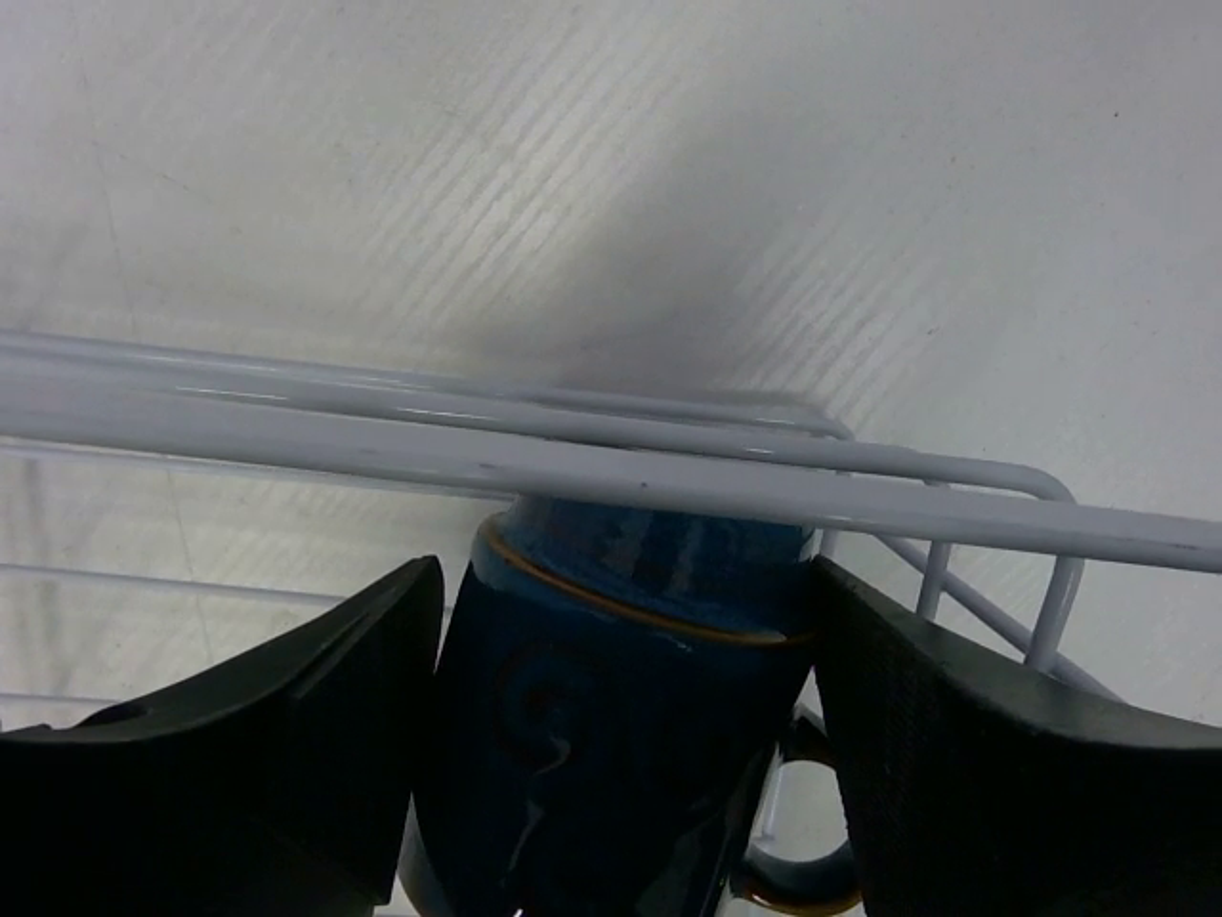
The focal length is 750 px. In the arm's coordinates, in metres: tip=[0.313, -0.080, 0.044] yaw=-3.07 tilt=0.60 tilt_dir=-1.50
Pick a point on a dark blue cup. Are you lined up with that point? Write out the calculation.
Dark blue cup: at (625, 654)
Where the gripper would land if it went straight down: (619, 560)
Error right in the picture ≈ 0.001 m
Error up in the picture ≈ 0.002 m
Picture right, in the arm's axes = (cos(yaw), sin(yaw)) = (cos(-3.07), sin(-3.07)) = (-0.997, -0.072)
Picture up, in the arm's axes = (-sin(yaw), cos(yaw)) = (0.072, -0.997)
Move = error right × picture right + error up × picture up = 0.001 × (-0.997, -0.072) + 0.002 × (0.072, -0.997) = (-0.001, -0.002) m
Goal = tip + move = (0.313, -0.080) + (-0.001, -0.002) = (0.312, -0.082) m
Distance to move = √((-0.001)² + (-0.002)²) = 0.002 m
Lined up (within 0.02 m)? 0.002 < 0.02, so yes
